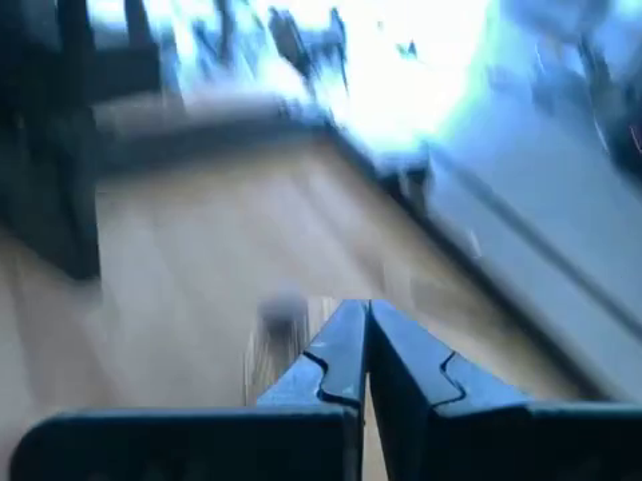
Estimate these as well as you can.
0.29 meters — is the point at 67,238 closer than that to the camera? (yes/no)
yes
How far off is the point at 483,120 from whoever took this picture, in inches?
roughly 101.0 inches
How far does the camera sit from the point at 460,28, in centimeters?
roughly 330.1 centimeters
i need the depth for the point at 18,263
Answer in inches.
roughly 14.5 inches
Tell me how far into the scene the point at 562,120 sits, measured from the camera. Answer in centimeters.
roughly 274.9 centimeters
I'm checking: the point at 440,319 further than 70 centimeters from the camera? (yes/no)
no
